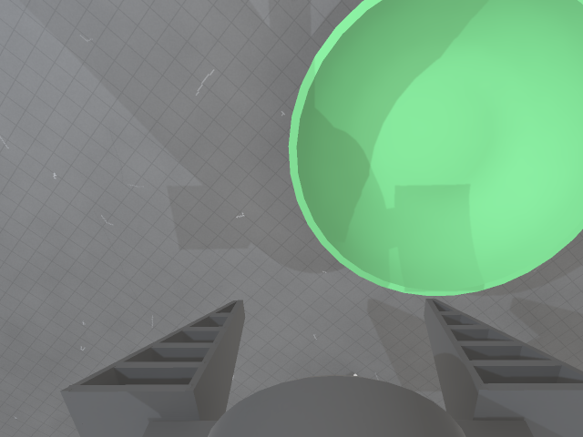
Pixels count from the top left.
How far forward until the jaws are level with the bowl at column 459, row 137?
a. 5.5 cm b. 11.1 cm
a.
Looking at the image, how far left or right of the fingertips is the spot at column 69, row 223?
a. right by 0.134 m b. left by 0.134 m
b.
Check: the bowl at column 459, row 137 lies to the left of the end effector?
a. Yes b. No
b.
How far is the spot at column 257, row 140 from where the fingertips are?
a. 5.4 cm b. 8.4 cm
b.
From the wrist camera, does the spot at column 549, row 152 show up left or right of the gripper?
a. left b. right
b.
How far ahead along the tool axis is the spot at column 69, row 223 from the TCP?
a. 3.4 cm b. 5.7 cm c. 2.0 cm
b.
